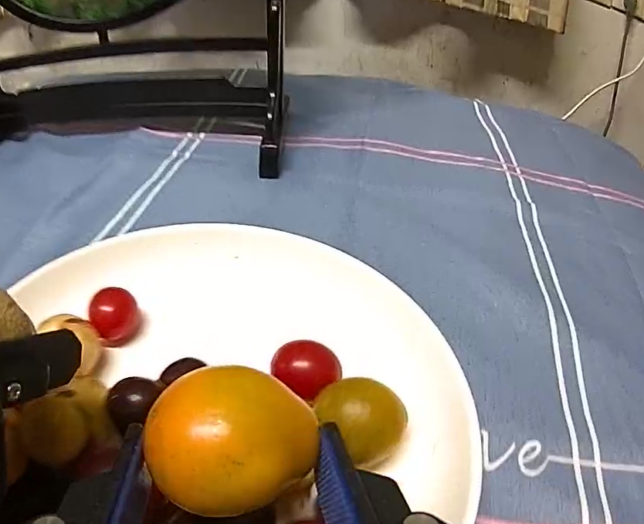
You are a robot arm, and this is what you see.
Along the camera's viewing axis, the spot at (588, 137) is 51.8 cm out.
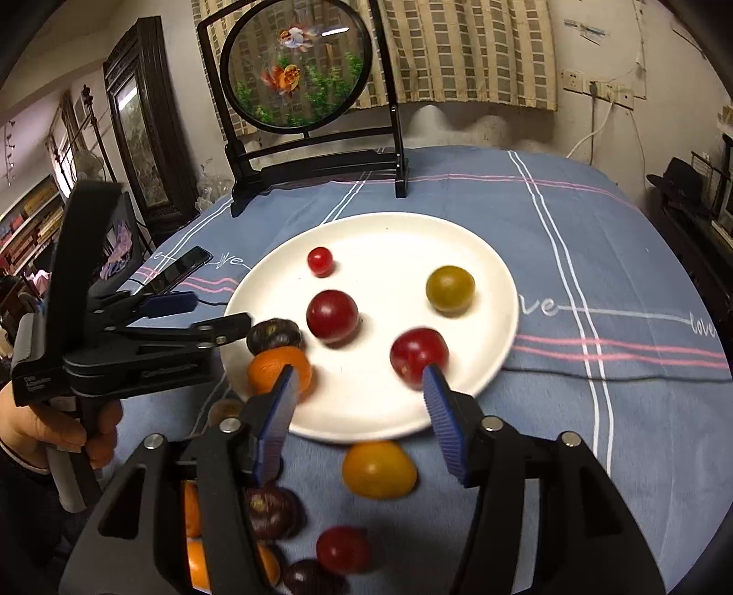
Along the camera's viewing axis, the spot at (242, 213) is 51.3 cm out.
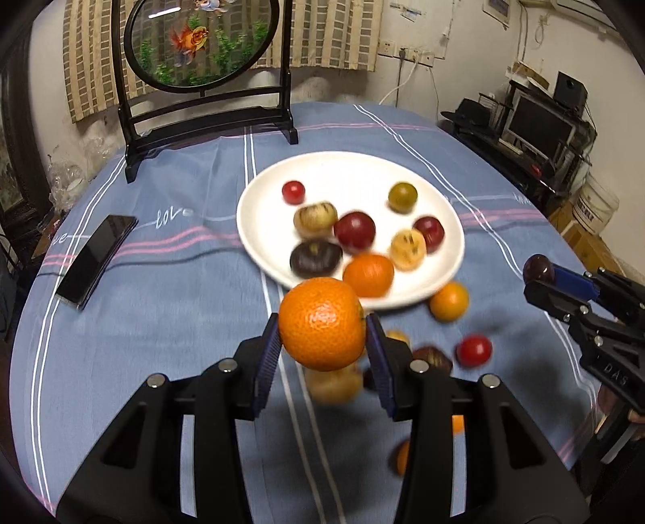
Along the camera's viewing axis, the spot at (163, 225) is 26.8 cm out.
